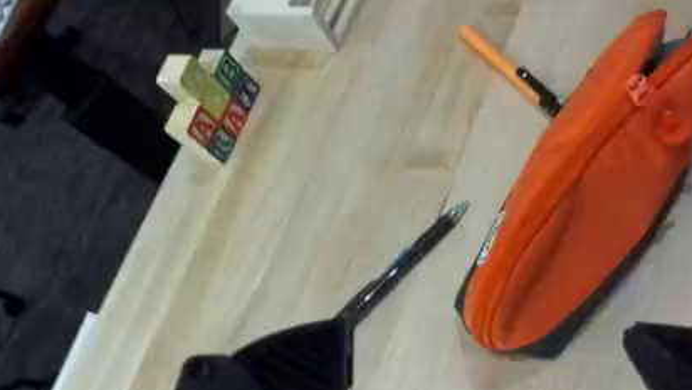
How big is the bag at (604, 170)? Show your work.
Real span ≈ 21.3 cm
Opposite edges: (505, 352), (676, 41)
Apparent span = √((676 - 505)² + (352 - 41)²) = 355 px
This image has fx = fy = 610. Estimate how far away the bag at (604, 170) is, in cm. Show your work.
Distance from the camera = focal length · real span / apparent span = 610 · 21.3 / 355 = 36.6 cm
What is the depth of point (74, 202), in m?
2.216
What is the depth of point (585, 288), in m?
0.363
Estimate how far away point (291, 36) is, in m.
0.594
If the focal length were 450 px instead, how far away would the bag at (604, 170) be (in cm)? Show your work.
Distance from the camera = focal length · real span / apparent span = 450 · 21.3 / 355 = 27.0 cm
